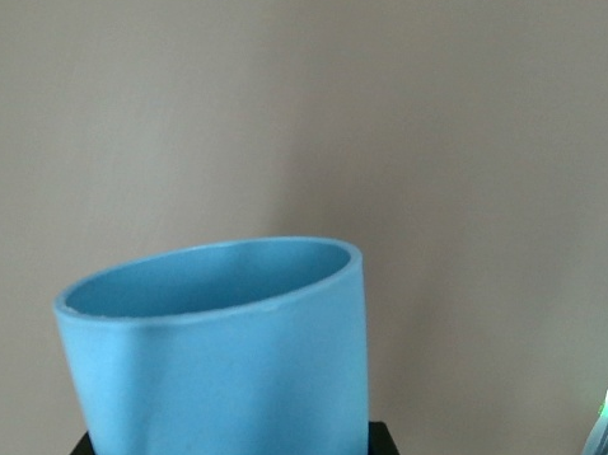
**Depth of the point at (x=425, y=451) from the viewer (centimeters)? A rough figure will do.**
53 cm

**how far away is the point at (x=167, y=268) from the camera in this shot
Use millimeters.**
152 mm

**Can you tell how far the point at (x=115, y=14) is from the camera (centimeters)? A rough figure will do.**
45 cm

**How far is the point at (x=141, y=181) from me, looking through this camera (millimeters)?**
464 mm

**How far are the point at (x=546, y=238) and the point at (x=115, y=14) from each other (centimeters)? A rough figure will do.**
48 cm

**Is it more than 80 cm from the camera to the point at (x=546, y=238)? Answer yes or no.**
no

